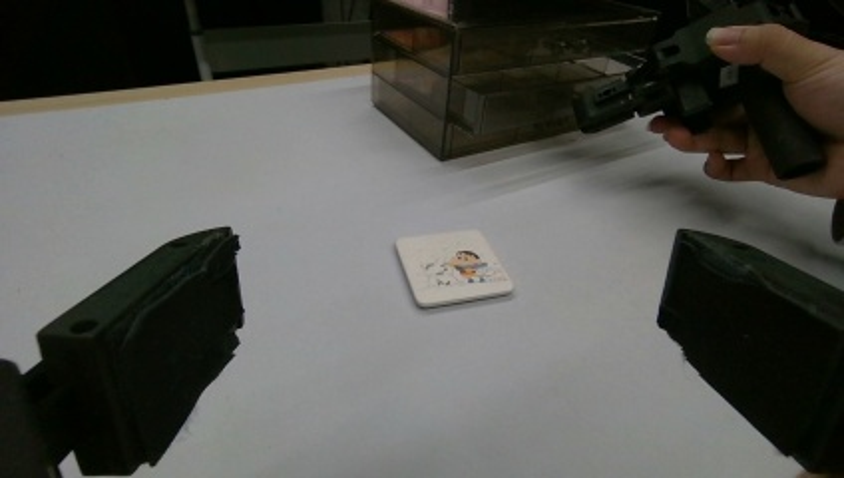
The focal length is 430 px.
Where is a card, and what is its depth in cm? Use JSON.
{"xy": [454, 273], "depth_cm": 24.8}
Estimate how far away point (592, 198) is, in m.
0.335
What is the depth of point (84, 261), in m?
0.241
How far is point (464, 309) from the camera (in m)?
0.234
